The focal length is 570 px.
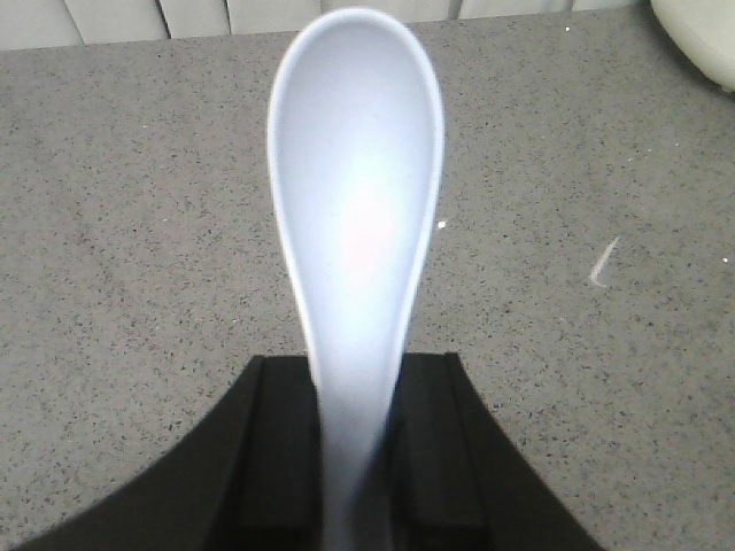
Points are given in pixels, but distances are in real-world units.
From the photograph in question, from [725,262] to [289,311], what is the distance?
1.071 feet

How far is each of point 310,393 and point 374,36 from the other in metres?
0.073

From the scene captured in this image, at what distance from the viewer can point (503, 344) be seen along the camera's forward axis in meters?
0.388

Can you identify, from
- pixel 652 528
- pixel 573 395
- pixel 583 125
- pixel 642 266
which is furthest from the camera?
pixel 583 125

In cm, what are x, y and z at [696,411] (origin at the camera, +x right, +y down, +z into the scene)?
(21.9, 10.2, 36.3)

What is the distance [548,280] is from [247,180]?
9.82 inches

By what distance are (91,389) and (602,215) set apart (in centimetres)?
39.3

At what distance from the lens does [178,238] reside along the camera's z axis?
1.423 ft

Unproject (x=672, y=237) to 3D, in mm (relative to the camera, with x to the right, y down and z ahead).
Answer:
(246, -11, 440)

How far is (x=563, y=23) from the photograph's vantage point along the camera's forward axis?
1.944 feet

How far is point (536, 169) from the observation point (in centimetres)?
47.8

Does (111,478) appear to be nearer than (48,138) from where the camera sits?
Yes

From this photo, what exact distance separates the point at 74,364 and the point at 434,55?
42.1 centimetres

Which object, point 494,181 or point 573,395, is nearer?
point 573,395

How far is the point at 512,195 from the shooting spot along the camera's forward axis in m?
0.463

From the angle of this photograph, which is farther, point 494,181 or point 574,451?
point 494,181

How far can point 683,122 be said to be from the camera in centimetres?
51.1

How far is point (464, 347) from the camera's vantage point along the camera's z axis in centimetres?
38.7

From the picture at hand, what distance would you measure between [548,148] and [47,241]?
16.24 inches

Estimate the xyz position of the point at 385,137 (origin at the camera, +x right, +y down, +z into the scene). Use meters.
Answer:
(0.007, -0.024, 0.121)

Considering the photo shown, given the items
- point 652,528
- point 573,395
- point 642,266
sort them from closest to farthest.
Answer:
point 652,528 → point 573,395 → point 642,266

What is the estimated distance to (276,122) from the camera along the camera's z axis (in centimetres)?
10.2

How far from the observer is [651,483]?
0.339m
